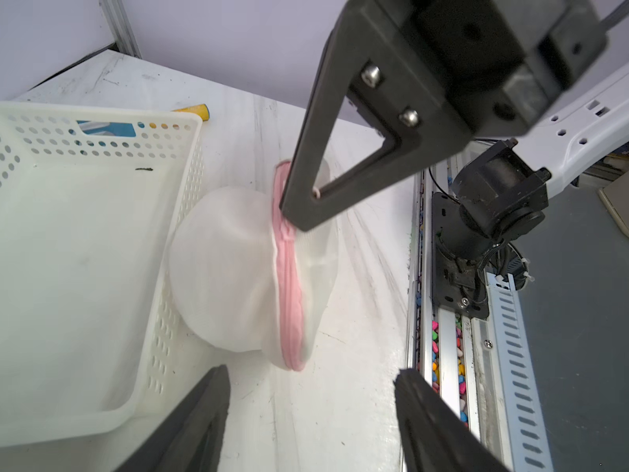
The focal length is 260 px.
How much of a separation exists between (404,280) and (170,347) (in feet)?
0.937

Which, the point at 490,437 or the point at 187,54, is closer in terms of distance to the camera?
the point at 490,437

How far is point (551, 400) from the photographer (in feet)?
0.983

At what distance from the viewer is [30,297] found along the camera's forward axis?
0.284 meters

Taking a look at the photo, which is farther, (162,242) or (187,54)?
(187,54)

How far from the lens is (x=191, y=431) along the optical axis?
0.068m

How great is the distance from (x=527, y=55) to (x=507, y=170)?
0.254 meters

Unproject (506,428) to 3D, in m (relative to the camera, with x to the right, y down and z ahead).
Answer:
(0.202, 0.188, 0.279)

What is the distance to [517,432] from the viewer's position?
0.277 m

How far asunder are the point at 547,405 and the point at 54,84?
88.6cm

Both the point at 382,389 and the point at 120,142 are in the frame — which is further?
the point at 120,142

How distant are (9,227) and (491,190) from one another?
563 mm

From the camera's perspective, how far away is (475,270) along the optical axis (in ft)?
1.227

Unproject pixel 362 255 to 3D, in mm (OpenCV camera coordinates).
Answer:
(68, 25, 377)

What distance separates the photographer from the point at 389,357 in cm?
30.4

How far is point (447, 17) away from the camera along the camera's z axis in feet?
0.269

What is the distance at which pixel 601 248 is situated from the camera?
445 mm

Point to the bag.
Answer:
(231, 265)
